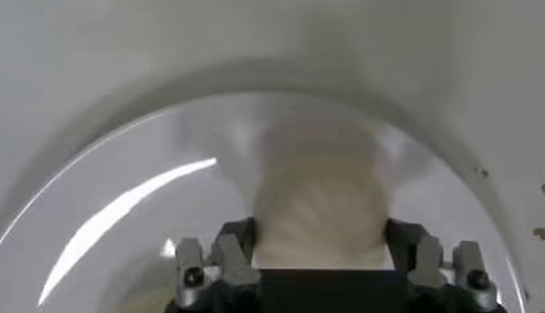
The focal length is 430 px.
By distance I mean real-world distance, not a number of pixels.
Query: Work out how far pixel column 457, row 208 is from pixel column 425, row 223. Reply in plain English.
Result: Close to 2.1 cm.
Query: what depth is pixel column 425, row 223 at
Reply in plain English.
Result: I'd say 25.4 cm.
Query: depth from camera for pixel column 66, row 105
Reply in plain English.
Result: Looks like 24.9 cm.
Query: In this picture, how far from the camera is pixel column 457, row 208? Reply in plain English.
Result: Estimated at 25.0 cm.
